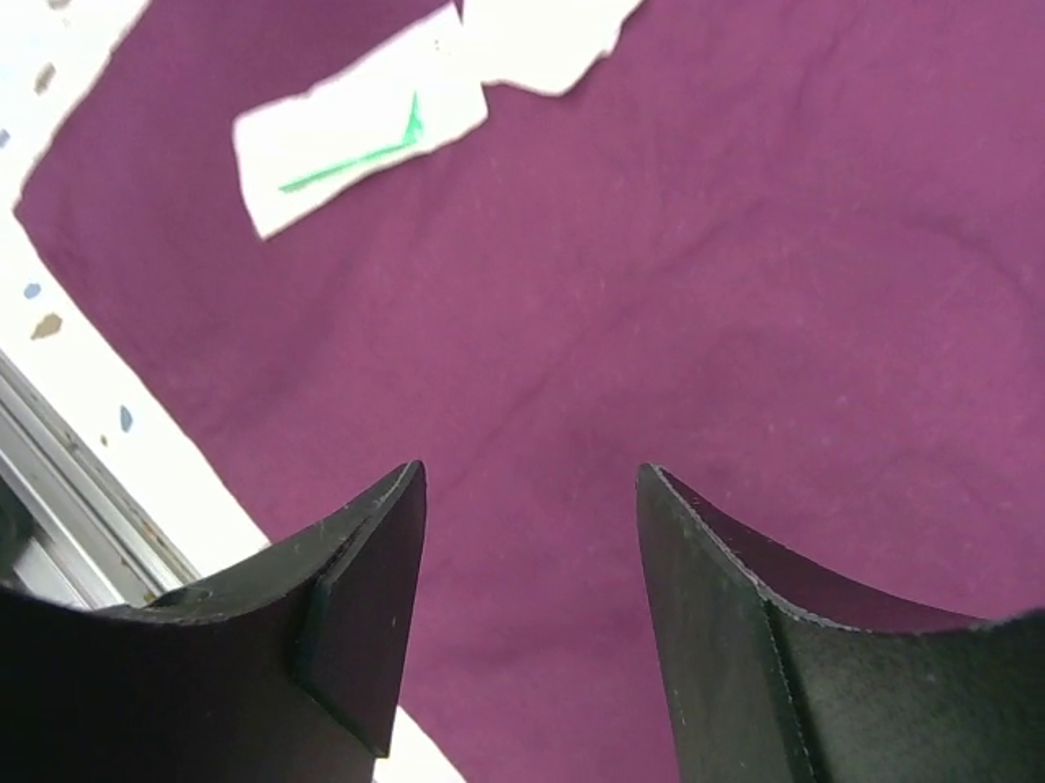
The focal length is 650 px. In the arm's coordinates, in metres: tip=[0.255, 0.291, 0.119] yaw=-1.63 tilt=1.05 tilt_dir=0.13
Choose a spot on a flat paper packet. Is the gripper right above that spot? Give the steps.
Flat paper packet: pixel (361, 137)
Going straight down, the gripper lands at: (615, 484)
Error right in the picture ≈ -0.111 m
Error up in the picture ≈ 0.157 m
Picture right, in the arm's axes = (cos(yaw), sin(yaw)) = (cos(-1.63), sin(-1.63)) = (-0.059, -0.998)
Picture up, in the arm's axes = (-sin(yaw), cos(yaw)) = (0.998, -0.059)
Move = error right × picture right + error up × picture up = -0.111 × (-0.059, -0.998) + 0.157 × (0.998, -0.059) = (0.163, 0.102) m
Goal = tip + move = (0.255, 0.291) + (0.163, 0.102) = (0.418, 0.393) m
Distance to move = √(0.163² + 0.102²) = 0.192 m
Lined up (within 0.02 m)? 0.192 ≥ 0.02, so no
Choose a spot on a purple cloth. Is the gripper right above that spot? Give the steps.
Purple cloth: pixel (735, 245)
Going straight down, the gripper lands at: (615, 484)
Error right in the picture ≈ 0.049 m
Error up in the picture ≈ 0.089 m
Picture right, in the arm's axes = (cos(yaw), sin(yaw)) = (cos(-1.63), sin(-1.63)) = (-0.059, -0.998)
Picture up, in the arm's axes = (-sin(yaw), cos(yaw)) = (0.998, -0.059)
Move = error right × picture right + error up × picture up = 0.049 × (-0.059, -0.998) + 0.089 × (0.998, -0.059) = (0.086, -0.054) m
Goal = tip + move = (0.255, 0.291) + (0.086, -0.054) = (0.341, 0.237) m
Distance to move = √(0.086² + (-0.054)²) = 0.102 m
Lined up (within 0.02 m)? 0.102 ≥ 0.02, so no
